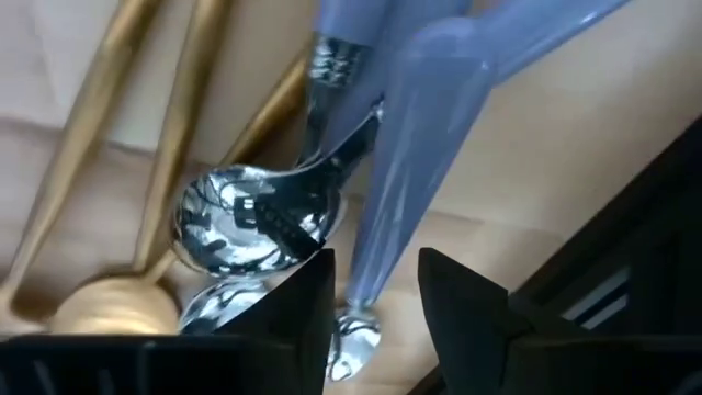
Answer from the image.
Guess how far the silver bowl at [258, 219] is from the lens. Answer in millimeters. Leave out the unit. 85
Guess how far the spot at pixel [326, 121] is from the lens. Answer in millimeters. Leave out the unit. 81
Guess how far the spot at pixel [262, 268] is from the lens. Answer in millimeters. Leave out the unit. 91
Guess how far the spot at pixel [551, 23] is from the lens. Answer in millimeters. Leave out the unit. 71
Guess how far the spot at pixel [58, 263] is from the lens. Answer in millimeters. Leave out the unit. 120
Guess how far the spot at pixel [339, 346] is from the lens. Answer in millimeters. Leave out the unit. 153
